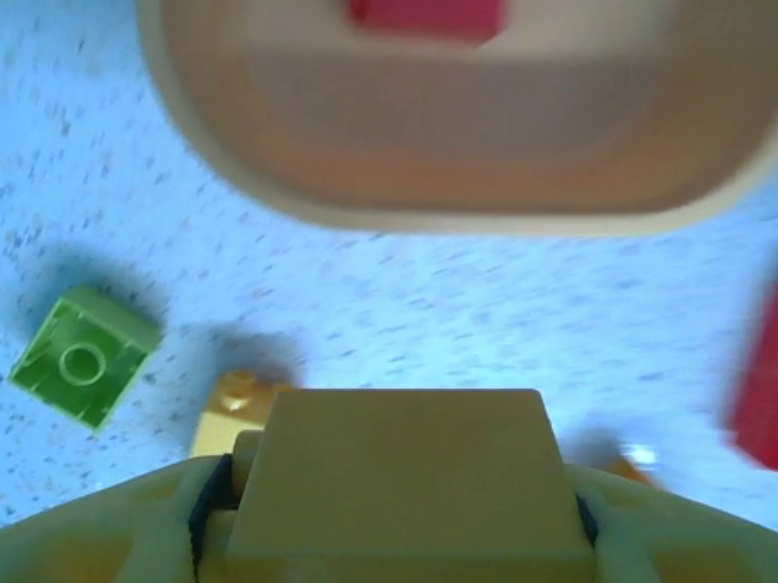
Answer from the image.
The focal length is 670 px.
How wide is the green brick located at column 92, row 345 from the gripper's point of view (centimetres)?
3.1 centimetres
